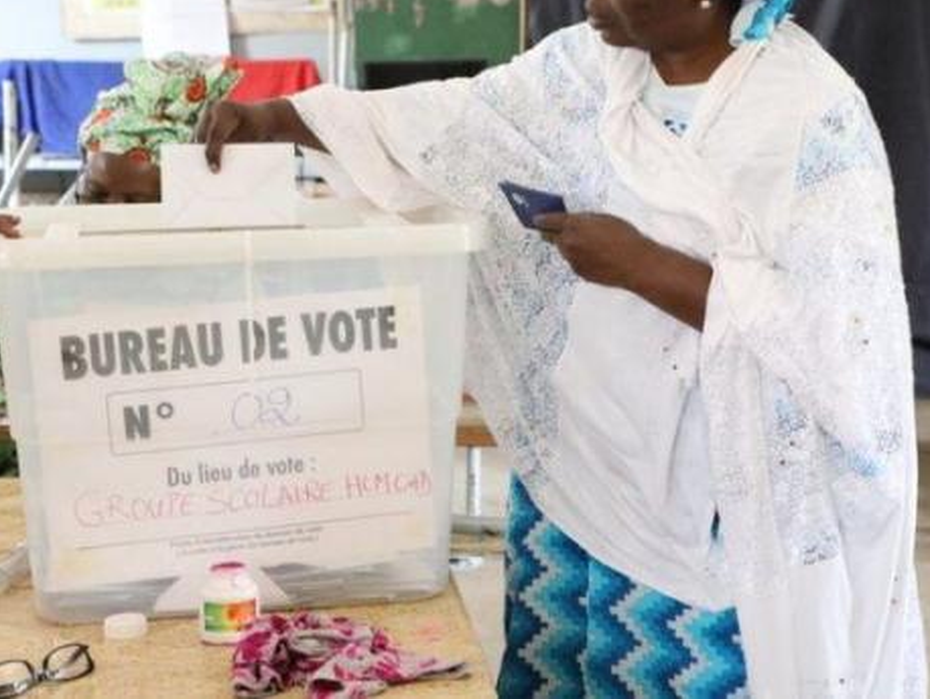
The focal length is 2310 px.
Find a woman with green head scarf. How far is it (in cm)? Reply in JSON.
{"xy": [100, 181], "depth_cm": 360.0}
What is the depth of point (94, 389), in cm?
234.3
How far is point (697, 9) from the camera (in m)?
2.667
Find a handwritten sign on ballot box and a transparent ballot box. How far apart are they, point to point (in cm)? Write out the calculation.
Handwritten sign on ballot box: pixel (232, 437), depth: about 238.2 cm
Transparent ballot box: pixel (232, 403), depth: about 237.6 cm
Gap across the image: about 3.6 cm
Depth gap = 238.2 - 237.6 = 0.6 cm
Straight-line distance = sqrt(gap across the image^2 + depth gap^2) = sqrt(3.6^2 + 0.6^2) = 3.6 cm
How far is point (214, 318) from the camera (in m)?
2.358
